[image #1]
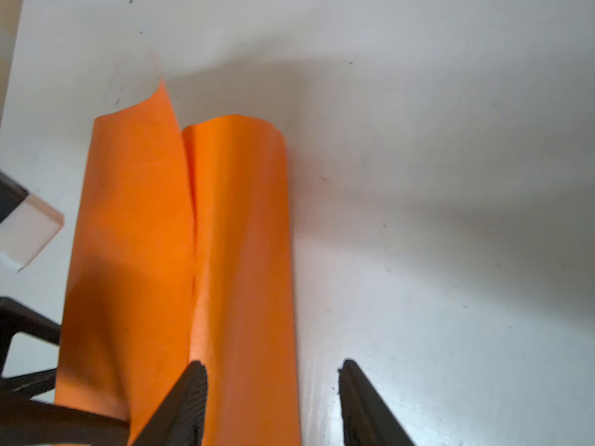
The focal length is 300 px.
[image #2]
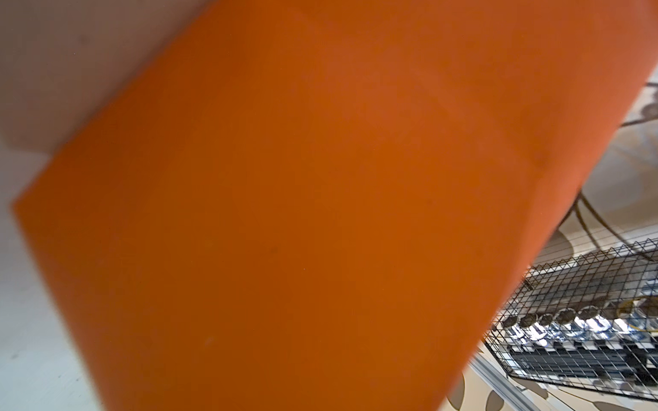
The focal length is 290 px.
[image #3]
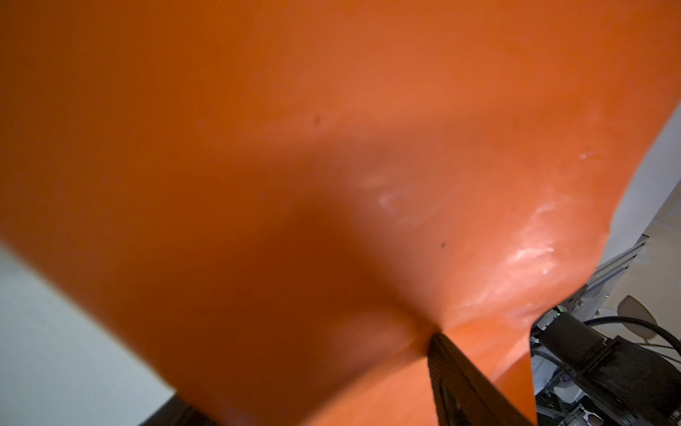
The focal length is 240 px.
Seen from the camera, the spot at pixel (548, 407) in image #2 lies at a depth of 77.7 cm.
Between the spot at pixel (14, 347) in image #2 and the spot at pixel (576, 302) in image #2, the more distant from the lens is the spot at pixel (576, 302) in image #2.
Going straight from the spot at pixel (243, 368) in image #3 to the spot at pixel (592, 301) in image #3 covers 71.6 cm.
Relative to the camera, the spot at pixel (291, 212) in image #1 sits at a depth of 20.3 cm.
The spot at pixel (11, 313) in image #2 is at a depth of 6.5 cm.
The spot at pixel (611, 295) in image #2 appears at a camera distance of 32.8 cm.
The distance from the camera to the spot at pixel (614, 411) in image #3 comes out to 29.4 cm.
